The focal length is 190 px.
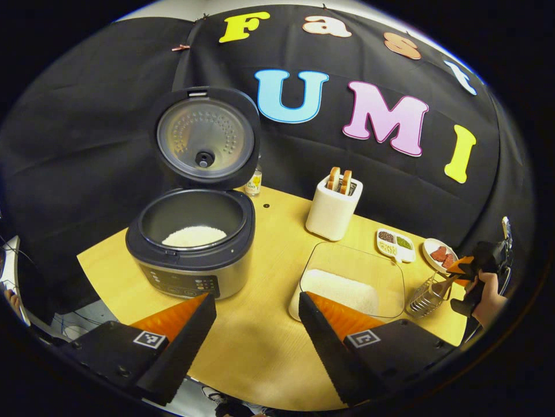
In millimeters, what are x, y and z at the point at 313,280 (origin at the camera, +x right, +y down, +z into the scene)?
(83, 180, 378)

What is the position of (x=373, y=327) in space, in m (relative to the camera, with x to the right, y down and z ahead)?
(0.059, 0.077, 0.075)

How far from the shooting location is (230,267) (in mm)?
257

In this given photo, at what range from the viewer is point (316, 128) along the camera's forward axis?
2.265 ft

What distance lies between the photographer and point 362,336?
65mm

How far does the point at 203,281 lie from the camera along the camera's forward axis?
243mm

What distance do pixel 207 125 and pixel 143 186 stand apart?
774 millimetres

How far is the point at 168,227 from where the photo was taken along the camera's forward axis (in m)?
0.36

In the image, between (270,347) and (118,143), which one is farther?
(118,143)

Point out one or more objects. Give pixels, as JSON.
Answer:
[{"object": "chopstick holder", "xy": [427, 297]}]

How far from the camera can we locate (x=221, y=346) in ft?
0.73

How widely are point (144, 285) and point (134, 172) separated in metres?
0.75

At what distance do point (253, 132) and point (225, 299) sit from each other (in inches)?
14.62

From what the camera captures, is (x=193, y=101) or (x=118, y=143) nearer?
(x=193, y=101)

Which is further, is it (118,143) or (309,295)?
(118,143)

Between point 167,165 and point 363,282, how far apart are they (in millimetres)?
569

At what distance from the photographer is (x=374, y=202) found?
73.3 cm

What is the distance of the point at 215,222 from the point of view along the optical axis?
0.44 meters
